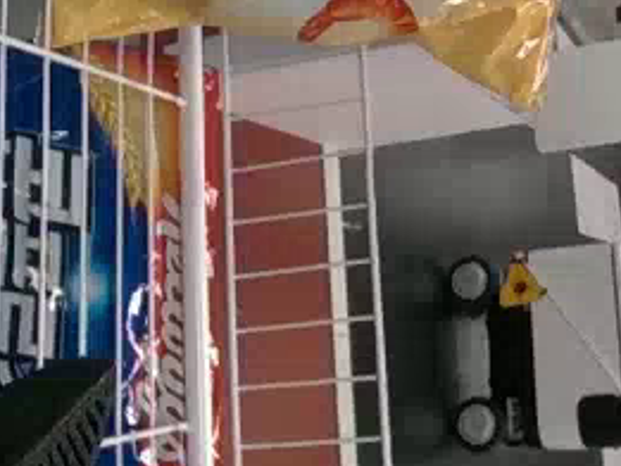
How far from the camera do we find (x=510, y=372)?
332.6 centimetres

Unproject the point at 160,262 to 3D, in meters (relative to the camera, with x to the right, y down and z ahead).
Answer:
(-0.072, 0.014, 0.487)

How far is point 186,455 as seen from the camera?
0.476m

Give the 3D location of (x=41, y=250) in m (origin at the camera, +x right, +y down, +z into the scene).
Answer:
(-0.120, 0.007, 0.457)

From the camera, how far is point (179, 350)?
0.491 metres

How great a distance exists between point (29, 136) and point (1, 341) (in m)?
0.093

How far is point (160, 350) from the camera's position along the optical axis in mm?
483

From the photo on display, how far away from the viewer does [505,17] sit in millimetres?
396

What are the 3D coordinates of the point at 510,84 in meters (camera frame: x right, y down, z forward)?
(0.089, -0.067, 0.413)

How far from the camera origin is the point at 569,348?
10.551 feet

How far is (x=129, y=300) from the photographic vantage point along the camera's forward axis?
0.473 metres

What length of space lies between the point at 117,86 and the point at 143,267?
0.291ft

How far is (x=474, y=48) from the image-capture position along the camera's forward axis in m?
0.403

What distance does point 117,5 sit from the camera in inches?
16.40

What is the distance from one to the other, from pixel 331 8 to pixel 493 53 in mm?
74
